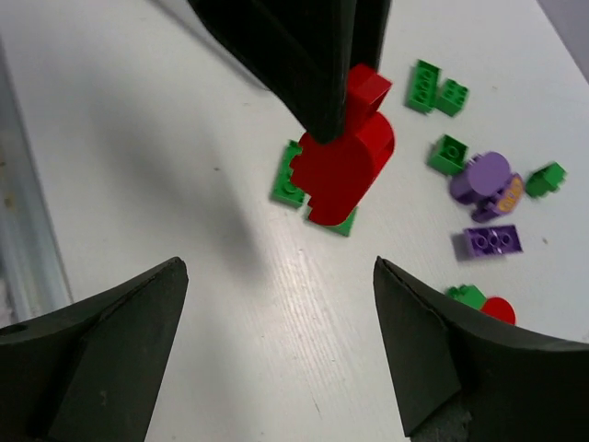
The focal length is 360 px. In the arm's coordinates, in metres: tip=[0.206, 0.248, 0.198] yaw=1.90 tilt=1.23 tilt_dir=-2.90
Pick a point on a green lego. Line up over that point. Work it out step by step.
Green lego: at (448, 154)
Spot straight below the gripper: (237, 311)
Error right in the picture: about 0.217 m
Error up in the picture: about 0.173 m
Picture right, in the arm's axes = (cos(yaw), sin(yaw)) = (cos(1.90), sin(1.90)) = (-0.323, 0.946)
Picture up, in the arm's axes = (-sin(yaw), cos(yaw)) = (-0.946, -0.323)
Move = error right * picture right + error up * picture up = 0.217 * (-0.323, 0.946) + 0.173 * (-0.946, -0.323) = (-0.234, 0.149) m
Goal = tip + move = (0.206, 0.248) + (-0.234, 0.149) = (-0.028, 0.397) m
Distance to move = sqrt((-0.234)^2 + 0.149^2) = 0.277 m
Lined up before the move (within 0.02 m)? 0.277 >= 0.02, so no
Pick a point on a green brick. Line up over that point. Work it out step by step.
Green brick: at (453, 96)
Spot straight below the gripper: (237, 311)
Error right in the picture: about 0.233 m
Error up in the picture: about 0.252 m
Picture right, in the arm's axes = (cos(yaw), sin(yaw)) = (cos(1.90), sin(1.90)) = (-0.323, 0.946)
Picture up, in the arm's axes = (-sin(yaw), cos(yaw)) = (-0.946, -0.323)
Move = error right * picture right + error up * picture up = 0.233 * (-0.323, 0.946) + 0.252 * (-0.946, -0.323) = (-0.314, 0.139) m
Goal = tip + move = (0.206, 0.248) + (-0.314, 0.139) = (-0.108, 0.387) m
Distance to move = sqrt((-0.314)^2 + 0.139^2) = 0.343 m
Lined up before the move (within 0.02 m)? 0.343 >= 0.02, so no
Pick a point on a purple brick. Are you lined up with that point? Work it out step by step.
Purple brick: at (500, 239)
Spot straight below the gripper: (237, 311)
Error right in the picture: about 0.268 m
Error up in the picture: about 0.080 m
Picture right, in the arm's axes = (cos(yaw), sin(yaw)) = (cos(1.90), sin(1.90)) = (-0.323, 0.946)
Picture up, in the arm's axes = (-sin(yaw), cos(yaw)) = (-0.946, -0.323)
Move = error right * picture right + error up * picture up = 0.268 * (-0.323, 0.946) + 0.080 * (-0.946, -0.323) = (-0.162, 0.228) m
Goal = tip + move = (0.206, 0.248) + (-0.162, 0.228) = (0.044, 0.476) m
Distance to move = sqrt((-0.162)^2 + 0.228^2) = 0.280 m
Lined up (within 0.02 m)? 0.280 >= 0.02, so no
